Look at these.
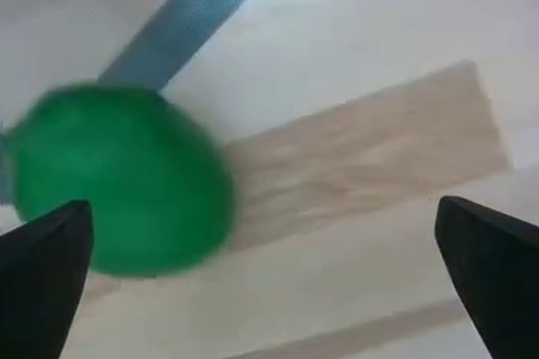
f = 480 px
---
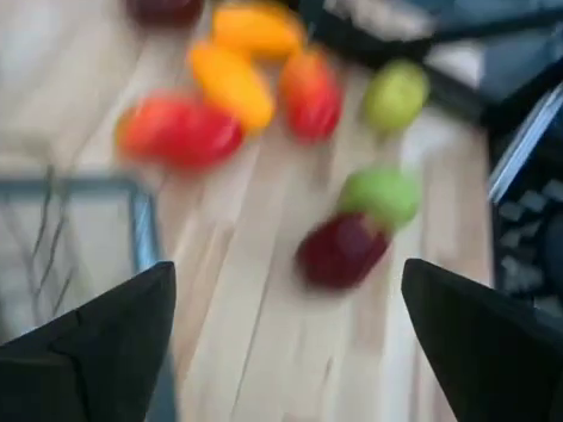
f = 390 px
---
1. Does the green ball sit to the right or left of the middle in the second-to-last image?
Left.
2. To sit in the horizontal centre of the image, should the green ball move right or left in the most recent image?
Left.
